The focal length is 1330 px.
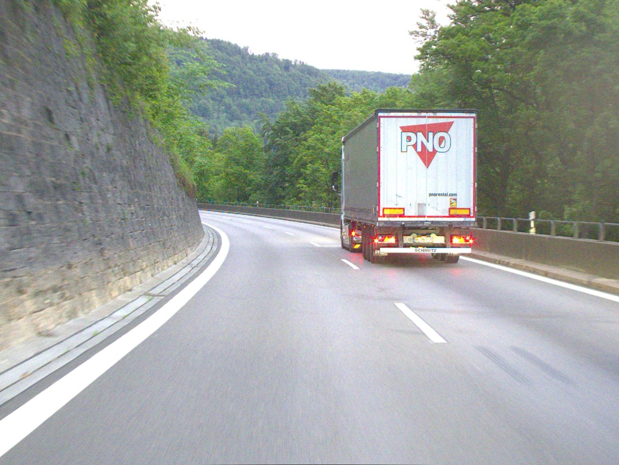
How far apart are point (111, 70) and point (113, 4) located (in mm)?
2597

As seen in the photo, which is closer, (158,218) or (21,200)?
(21,200)

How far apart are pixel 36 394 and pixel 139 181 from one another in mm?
17203

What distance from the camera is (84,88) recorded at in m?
22.2

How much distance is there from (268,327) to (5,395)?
21.4 ft

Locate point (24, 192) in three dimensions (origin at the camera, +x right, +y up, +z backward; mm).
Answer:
(-3334, 472, -15508)

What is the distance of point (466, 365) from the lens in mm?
12877

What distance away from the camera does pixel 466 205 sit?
3272 centimetres

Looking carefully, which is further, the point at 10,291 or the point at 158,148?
the point at 158,148

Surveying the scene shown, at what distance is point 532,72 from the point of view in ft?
194

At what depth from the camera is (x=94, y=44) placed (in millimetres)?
24963

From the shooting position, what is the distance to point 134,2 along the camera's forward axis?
3033cm

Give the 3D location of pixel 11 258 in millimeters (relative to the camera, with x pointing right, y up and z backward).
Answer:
(-3139, -268, -13973)

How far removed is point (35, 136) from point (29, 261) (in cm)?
270

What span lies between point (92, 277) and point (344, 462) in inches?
434

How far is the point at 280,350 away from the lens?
14087mm

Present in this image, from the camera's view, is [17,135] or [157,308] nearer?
[17,135]

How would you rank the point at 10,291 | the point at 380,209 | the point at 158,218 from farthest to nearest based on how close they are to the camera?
the point at 380,209, the point at 158,218, the point at 10,291

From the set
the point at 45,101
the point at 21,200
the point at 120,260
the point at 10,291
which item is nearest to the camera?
the point at 10,291

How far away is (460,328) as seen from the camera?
17.0 metres

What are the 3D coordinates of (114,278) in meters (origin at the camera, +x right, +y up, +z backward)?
(-3.02, -0.70, -20.56)

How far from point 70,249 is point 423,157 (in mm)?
16362

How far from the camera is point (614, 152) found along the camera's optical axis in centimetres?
4770
